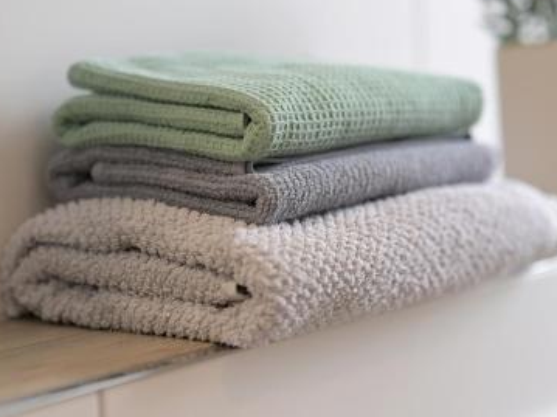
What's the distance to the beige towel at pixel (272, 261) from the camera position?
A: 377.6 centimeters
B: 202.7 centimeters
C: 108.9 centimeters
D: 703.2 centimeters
C: 108.9 centimeters
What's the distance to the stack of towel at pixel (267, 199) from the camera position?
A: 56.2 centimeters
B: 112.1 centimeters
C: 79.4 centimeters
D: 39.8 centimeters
B: 112.1 centimeters
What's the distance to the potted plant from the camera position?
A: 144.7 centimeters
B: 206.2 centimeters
A: 144.7 centimeters
